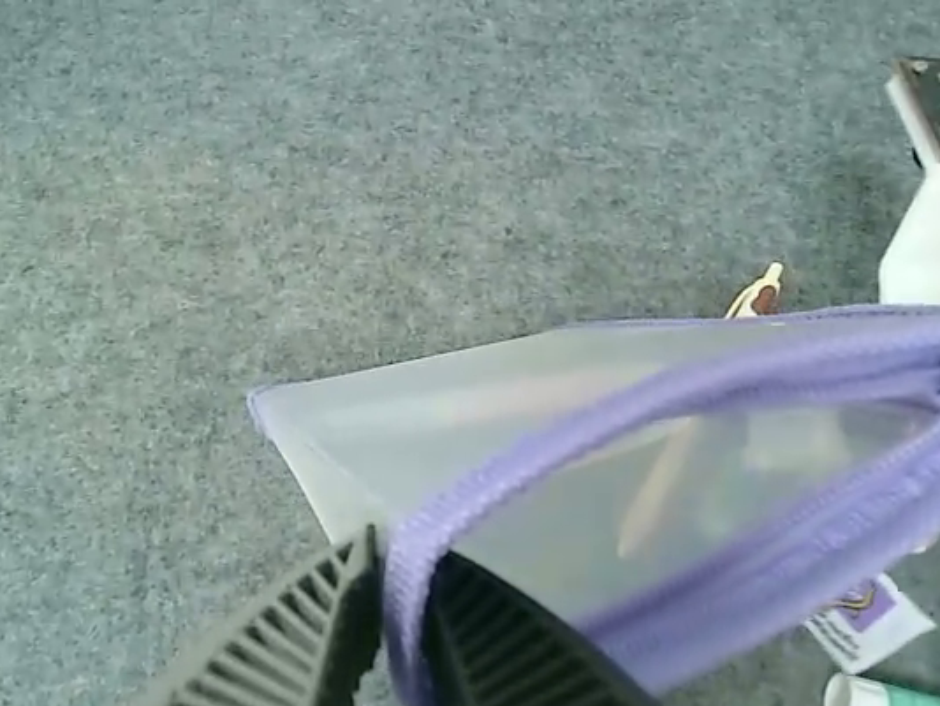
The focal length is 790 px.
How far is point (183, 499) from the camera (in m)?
0.304
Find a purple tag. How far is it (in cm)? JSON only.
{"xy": [866, 603], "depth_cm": 29.7}
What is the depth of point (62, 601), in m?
0.290
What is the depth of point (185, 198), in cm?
34.5
